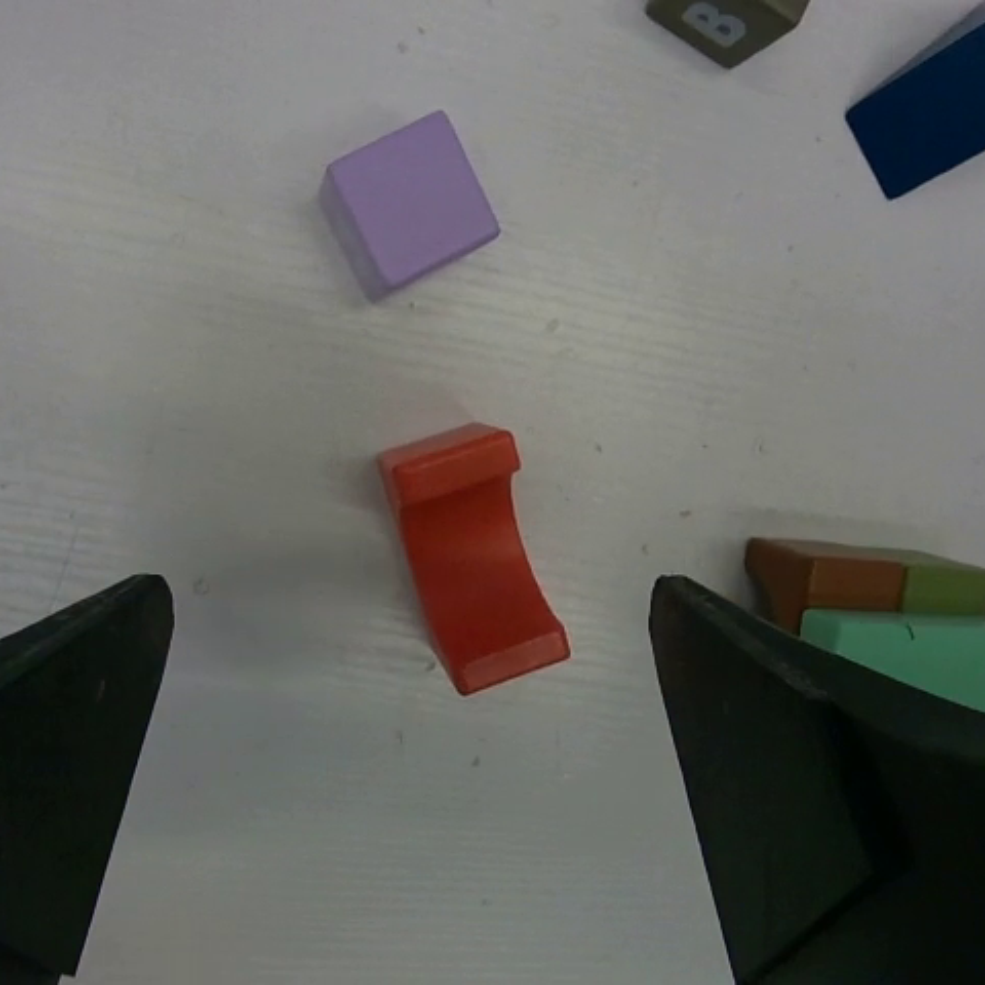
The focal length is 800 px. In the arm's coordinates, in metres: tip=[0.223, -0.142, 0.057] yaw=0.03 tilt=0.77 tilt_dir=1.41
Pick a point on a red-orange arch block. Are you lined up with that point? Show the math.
Red-orange arch block: at (477, 563)
Going straight down, the gripper lands at: (368, 570)
Offset right in the image ~ 0.027 m
Offset up in the image ~ 0.003 m
Image right, in the arm's axes = (cos(yaw), sin(yaw)) = (cos(0.03), sin(0.03)) = (1.000, 0.030)
Image up, in the arm's axes = (-sin(yaw), cos(yaw)) = (-0.030, 1.000)
Move = offset right * image right + offset up * image up = 0.027 * (1.000, 0.030) + 0.003 * (-0.030, 1.000) = (0.027, 0.004) m
Target = tip + move = (0.223, -0.142) + (0.027, 0.004) = (0.250, -0.138) m
Distance to move = sqrt(0.027**2 + 0.004**2) = 0.027 m
Lined up (within 0.02 m)? 0.027 >= 0.02, so no
